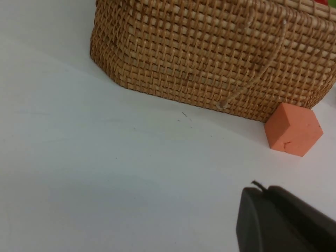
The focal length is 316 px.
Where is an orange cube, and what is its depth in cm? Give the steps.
Location: (292, 129)
Edge pixels: (287, 153), (299, 107)
Size in pixels = √((299 − 287)² + (153 − 107)²) = 48 px
Actual size ≈ 4.7 cm
Distance from the camera = focal length × actual size ÷ size in pixels = 316 × 4.7 ÷ 48 = 30.9 cm
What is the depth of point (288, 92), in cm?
30.4
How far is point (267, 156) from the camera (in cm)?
31.2
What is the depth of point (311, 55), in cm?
27.8
